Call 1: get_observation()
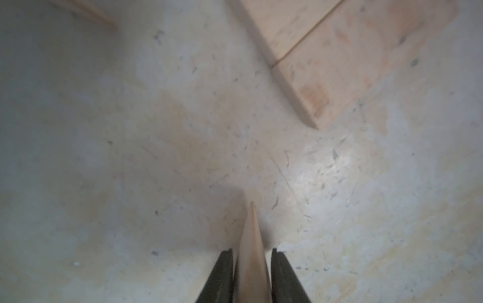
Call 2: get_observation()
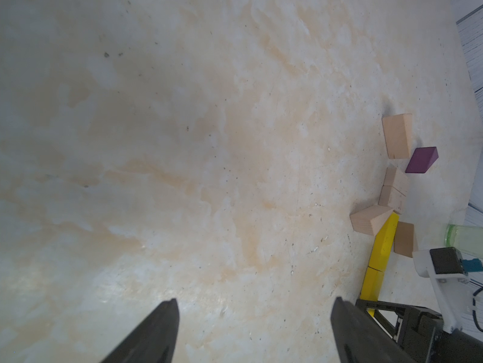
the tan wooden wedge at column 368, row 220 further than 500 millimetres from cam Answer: nope
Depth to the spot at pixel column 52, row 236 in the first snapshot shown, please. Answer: 87 millimetres
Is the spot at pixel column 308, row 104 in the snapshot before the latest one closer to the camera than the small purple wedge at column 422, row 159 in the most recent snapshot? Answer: yep
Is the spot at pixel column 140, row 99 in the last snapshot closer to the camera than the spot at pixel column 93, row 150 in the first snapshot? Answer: nope
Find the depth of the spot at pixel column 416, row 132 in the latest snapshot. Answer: 365 millimetres
